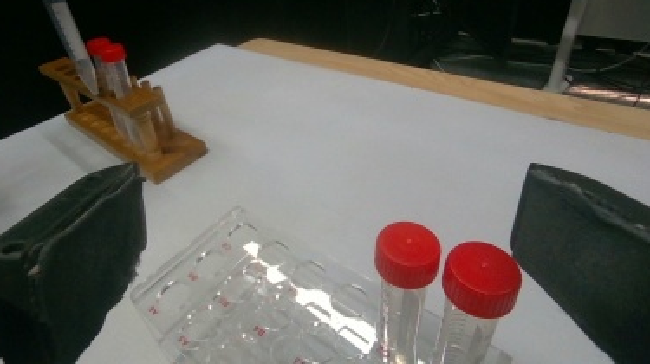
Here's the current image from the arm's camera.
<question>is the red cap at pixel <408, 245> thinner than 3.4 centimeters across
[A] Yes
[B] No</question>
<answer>[A] Yes</answer>
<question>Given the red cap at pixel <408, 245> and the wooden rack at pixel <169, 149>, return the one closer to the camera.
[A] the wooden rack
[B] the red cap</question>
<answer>[B] the red cap</answer>
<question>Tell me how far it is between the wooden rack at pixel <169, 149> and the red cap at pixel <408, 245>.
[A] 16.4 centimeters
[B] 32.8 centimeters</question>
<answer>[B] 32.8 centimeters</answer>
